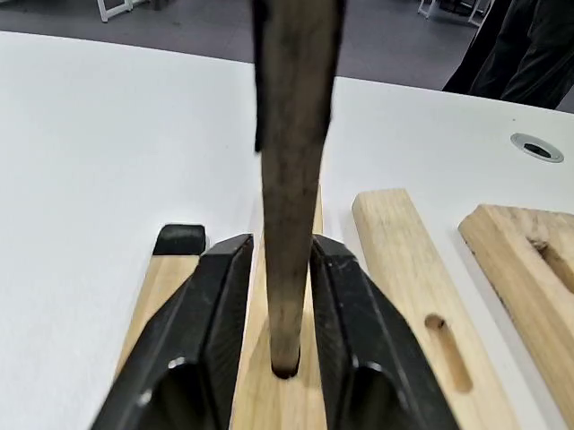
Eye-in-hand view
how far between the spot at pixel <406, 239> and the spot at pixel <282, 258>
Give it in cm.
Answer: 11.4 centimeters
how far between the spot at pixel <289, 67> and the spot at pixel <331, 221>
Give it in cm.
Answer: 14.6 centimeters
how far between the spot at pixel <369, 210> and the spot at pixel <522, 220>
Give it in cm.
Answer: 10.2 centimeters
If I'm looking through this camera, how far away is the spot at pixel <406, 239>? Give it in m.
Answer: 0.160 meters
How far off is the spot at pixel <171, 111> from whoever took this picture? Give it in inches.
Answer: 10.6 inches
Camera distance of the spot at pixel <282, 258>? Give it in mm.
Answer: 72 millimeters
